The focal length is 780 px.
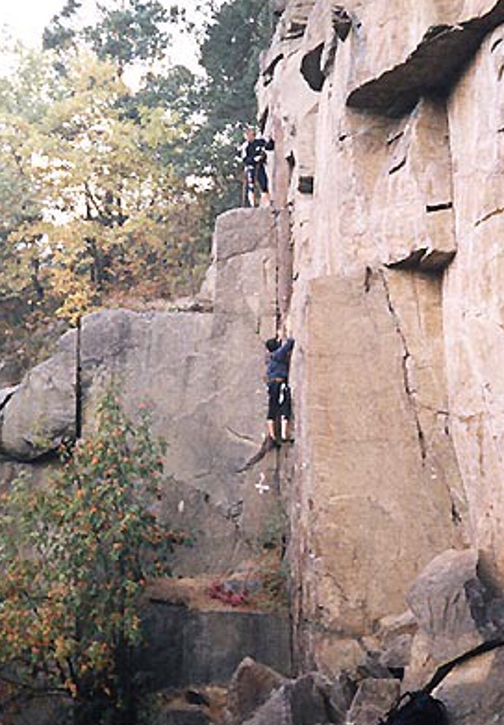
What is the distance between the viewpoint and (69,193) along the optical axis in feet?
71.6

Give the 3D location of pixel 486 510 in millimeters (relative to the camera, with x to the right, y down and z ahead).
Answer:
(2916, 1835, 9840)

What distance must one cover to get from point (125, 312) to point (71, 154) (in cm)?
712

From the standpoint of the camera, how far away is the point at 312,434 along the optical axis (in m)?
11.1

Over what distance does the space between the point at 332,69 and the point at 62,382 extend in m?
8.17

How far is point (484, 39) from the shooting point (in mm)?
9925

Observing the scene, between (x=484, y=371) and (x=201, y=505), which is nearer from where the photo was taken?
(x=484, y=371)

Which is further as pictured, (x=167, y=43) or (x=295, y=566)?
(x=167, y=43)

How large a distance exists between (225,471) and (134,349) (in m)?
3.19

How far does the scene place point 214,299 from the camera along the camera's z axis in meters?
17.1

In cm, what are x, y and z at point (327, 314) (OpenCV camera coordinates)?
(110, -71, 1145)

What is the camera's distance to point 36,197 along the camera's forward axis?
70.8ft

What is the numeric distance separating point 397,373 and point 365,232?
7.71 feet

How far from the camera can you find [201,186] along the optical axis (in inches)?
895

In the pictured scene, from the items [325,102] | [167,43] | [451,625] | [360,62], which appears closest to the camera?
[451,625]

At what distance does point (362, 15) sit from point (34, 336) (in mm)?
11981

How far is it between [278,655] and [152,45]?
2108 centimetres

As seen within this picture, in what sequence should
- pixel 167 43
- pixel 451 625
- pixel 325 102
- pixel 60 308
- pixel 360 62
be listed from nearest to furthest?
pixel 451 625 < pixel 360 62 < pixel 325 102 < pixel 60 308 < pixel 167 43

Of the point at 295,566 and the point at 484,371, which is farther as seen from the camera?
the point at 295,566

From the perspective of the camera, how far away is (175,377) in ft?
53.2

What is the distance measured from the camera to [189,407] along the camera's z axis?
52.7ft

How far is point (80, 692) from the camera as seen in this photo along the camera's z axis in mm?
11341

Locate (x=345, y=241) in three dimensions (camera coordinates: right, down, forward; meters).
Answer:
(1.49, -1.93, 12.38)
